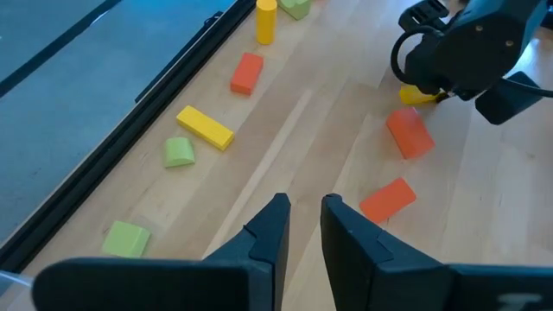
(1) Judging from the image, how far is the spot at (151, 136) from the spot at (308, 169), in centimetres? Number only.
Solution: 20.0
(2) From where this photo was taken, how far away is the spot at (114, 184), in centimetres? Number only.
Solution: 31.8
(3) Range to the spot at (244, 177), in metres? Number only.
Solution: 0.337
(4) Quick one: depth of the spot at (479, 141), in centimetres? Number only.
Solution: 39.5
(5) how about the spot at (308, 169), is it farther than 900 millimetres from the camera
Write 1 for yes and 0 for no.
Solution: 0
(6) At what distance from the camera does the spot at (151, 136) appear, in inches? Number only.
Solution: 13.7
